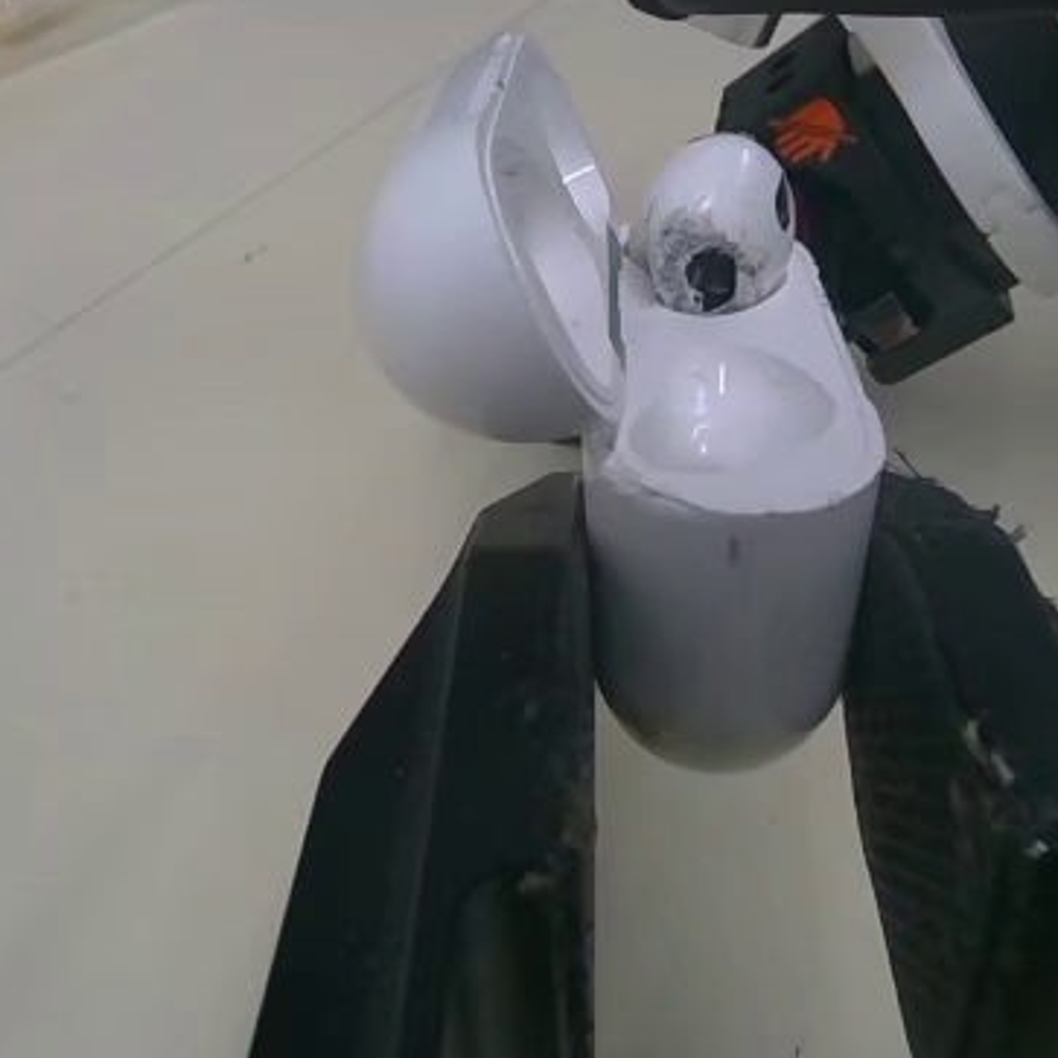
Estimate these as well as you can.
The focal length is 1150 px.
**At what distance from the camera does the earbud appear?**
86 millimetres

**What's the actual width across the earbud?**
11 millimetres

